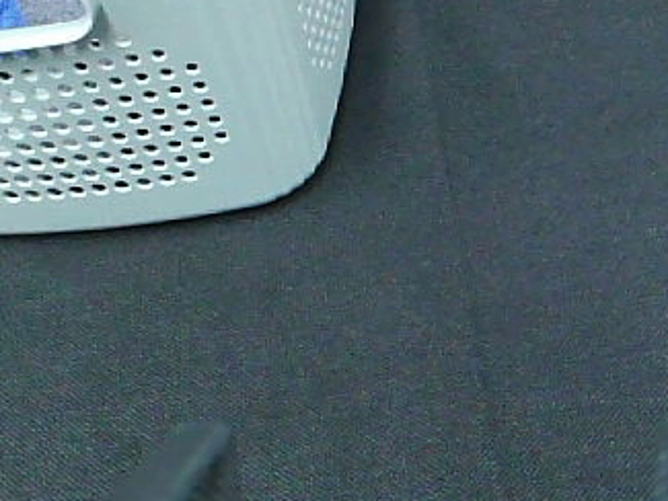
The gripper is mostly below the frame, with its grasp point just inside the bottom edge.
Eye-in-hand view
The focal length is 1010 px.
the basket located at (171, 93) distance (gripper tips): 31.4 cm.
